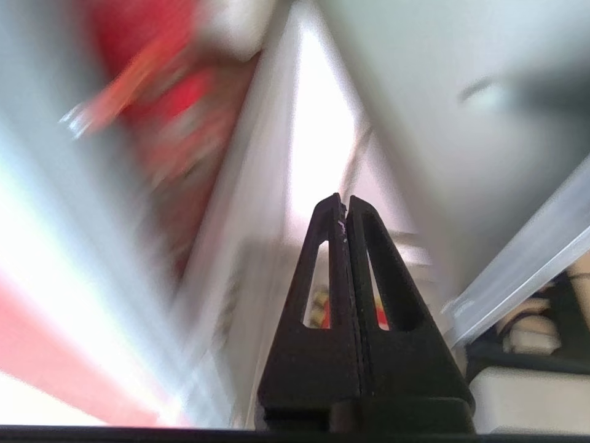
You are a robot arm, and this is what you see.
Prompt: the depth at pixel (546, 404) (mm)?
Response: 379mm.

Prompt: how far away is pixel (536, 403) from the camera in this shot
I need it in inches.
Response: 14.8in.

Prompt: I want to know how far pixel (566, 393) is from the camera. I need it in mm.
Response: 391mm.

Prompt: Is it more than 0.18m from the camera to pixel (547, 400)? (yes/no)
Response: Yes.

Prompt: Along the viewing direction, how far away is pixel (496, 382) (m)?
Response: 0.380m.

